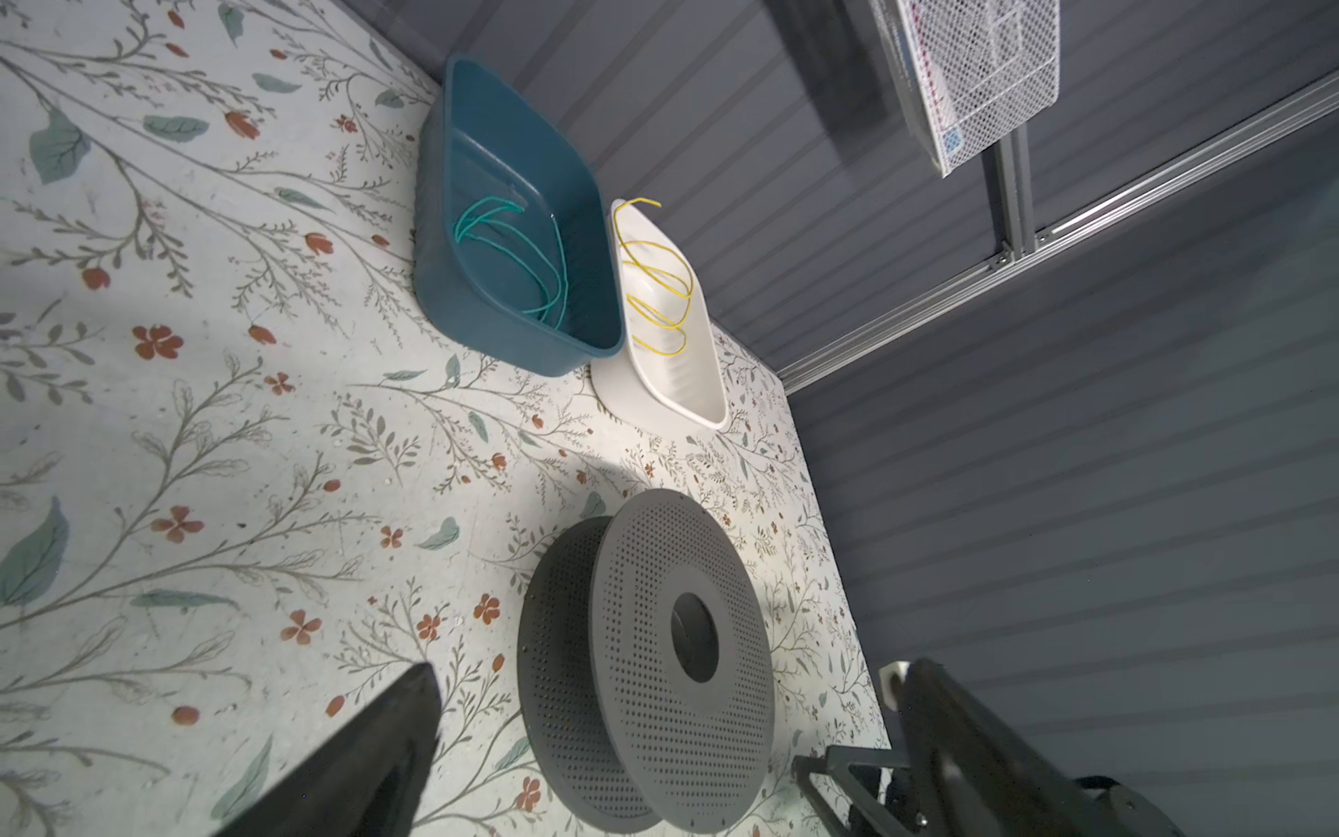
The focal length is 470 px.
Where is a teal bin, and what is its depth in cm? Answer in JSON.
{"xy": [490, 149], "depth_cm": 44.6}
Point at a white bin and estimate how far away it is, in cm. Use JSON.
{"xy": [639, 381], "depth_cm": 41.2}
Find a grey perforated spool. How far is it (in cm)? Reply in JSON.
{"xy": [588, 777], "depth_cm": 29.0}
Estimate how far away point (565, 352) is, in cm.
35.6
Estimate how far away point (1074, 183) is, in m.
0.70
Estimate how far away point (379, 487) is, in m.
0.26
